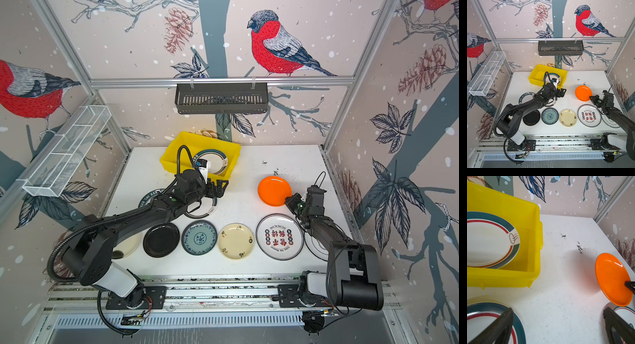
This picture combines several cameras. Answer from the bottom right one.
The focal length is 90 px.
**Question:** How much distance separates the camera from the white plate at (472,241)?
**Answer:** about 26.7cm

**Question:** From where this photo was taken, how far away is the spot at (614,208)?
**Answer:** about 57.0cm

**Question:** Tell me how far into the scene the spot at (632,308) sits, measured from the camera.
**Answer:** about 35.2cm

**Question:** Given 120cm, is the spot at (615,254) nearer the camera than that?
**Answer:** yes

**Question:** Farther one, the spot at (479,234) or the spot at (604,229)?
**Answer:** the spot at (604,229)

